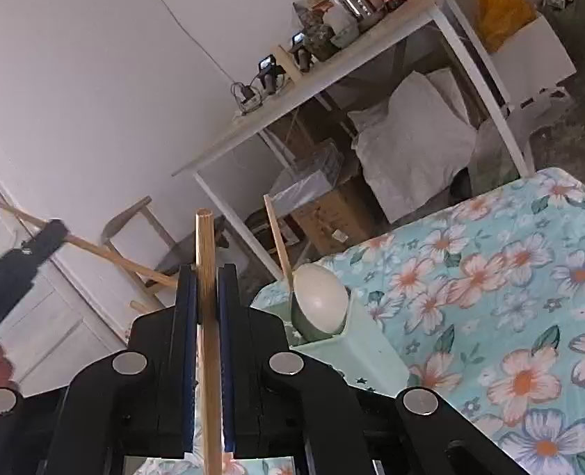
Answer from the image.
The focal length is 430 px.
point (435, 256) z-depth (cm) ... 49.5
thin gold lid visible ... no
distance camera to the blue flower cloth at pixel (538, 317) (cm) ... 33.1
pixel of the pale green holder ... (357, 345)
